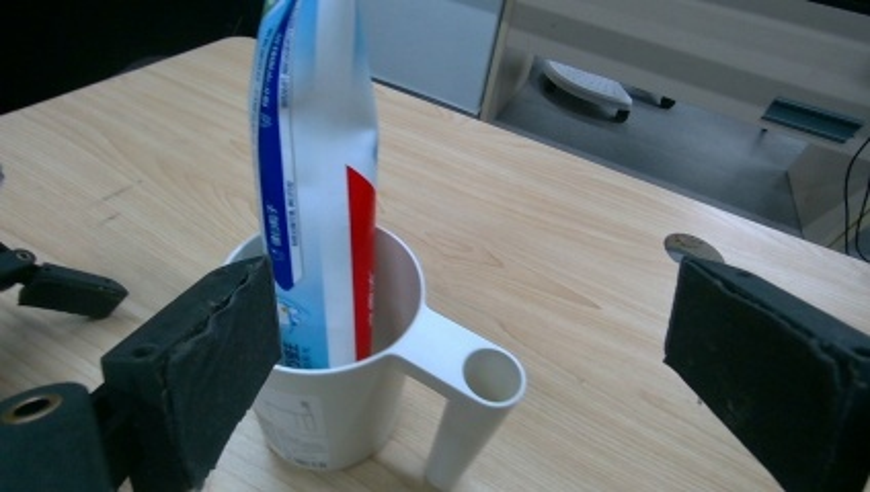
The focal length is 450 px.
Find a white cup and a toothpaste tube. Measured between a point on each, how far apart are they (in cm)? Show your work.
White cup: pixel (325, 408), depth ~ 15.5 cm
Toothpaste tube: pixel (312, 95), depth ~ 14.6 cm
Gap across the image ~ 10.6 cm
Depth gap = 15.5 - 14.6 = 0.9 cm
Straight-line distance = sqrt(gap across the image**2 + depth gap**2) = sqrt(10.6**2 + 0.9**2) = 10.6 cm
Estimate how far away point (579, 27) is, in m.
1.335
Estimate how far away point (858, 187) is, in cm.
126.4
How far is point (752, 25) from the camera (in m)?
1.146
